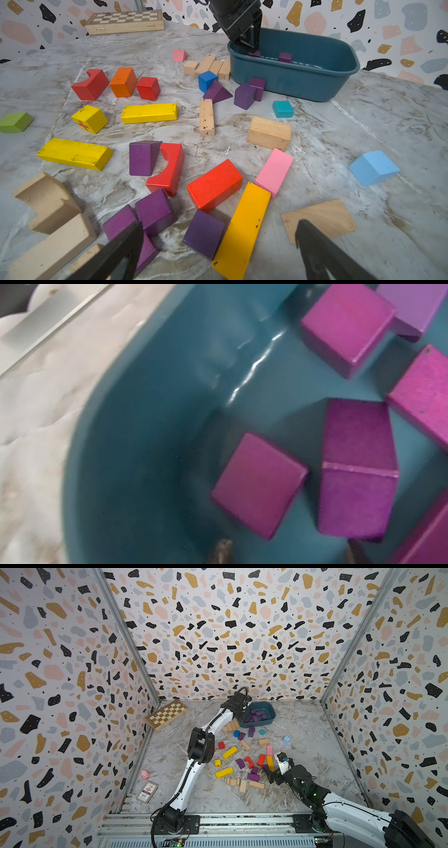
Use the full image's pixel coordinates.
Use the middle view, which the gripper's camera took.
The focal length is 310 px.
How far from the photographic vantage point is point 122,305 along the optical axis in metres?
0.186

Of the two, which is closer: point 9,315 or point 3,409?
point 3,409

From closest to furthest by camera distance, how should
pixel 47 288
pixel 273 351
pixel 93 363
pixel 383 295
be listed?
1. pixel 383 295
2. pixel 273 351
3. pixel 93 363
4. pixel 47 288

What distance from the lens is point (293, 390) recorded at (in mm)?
149

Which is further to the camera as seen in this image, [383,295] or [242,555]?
[242,555]

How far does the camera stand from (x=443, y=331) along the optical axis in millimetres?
124

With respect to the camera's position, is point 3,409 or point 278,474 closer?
point 278,474

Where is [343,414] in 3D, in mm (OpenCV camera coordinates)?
(54, -3, 130)

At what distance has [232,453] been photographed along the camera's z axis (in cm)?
16.0

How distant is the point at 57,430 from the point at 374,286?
0.182 m

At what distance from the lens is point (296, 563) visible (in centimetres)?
14.8

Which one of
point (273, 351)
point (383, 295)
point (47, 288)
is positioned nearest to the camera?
point (383, 295)

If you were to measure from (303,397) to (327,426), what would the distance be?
24 mm

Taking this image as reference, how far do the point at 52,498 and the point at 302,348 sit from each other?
0.147 meters

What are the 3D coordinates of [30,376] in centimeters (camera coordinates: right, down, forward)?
(-10.6, -2.7, 20.0)

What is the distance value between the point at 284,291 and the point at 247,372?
4.3 cm

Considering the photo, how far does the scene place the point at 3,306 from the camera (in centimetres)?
21.7

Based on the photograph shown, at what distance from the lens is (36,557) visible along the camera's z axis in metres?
0.185

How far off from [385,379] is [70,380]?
0.169 m

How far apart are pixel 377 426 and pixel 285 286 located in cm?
7.7

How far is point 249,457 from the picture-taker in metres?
0.137

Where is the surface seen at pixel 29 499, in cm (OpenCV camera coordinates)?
(-9.6, 3.4, 19.0)

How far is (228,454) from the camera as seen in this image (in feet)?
0.526
